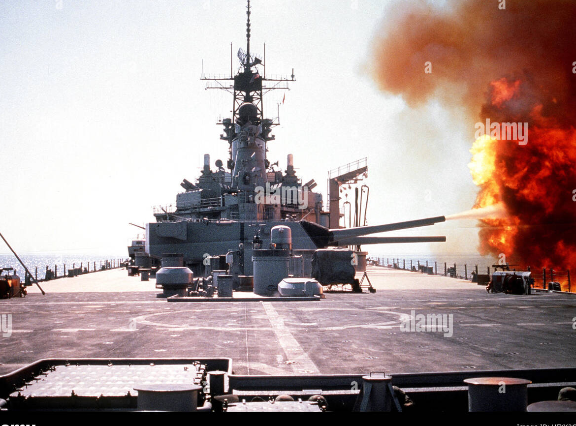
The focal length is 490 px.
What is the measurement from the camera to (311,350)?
10.7 m

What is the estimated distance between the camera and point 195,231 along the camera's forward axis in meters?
36.8

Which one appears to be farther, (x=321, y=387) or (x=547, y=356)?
(x=547, y=356)

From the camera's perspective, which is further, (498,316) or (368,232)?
(368,232)

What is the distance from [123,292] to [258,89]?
32.5 m

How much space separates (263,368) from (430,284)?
2731 cm

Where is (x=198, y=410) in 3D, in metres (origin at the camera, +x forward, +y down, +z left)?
(4.77, 1.95, 0.88)

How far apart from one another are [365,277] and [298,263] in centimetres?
1186

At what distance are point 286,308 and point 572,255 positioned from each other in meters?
18.7

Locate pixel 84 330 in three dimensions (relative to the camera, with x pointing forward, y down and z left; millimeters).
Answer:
(13809, 3364, 5796)

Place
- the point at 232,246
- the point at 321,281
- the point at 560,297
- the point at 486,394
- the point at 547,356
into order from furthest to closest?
the point at 232,246
the point at 321,281
the point at 560,297
the point at 547,356
the point at 486,394

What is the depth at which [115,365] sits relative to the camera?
703 cm

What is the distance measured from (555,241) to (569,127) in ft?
22.7

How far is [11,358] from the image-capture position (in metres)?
9.93

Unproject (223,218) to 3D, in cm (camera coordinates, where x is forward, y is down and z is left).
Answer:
(4102, 44, 541)

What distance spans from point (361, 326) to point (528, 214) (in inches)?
657

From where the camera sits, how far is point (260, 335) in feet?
42.6

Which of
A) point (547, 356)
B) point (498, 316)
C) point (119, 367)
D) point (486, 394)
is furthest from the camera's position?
point (498, 316)

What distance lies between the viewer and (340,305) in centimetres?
2060

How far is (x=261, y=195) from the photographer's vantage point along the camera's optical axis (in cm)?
3878

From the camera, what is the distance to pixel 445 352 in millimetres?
10498

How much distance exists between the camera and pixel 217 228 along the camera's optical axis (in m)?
36.2

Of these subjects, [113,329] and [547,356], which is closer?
[547,356]
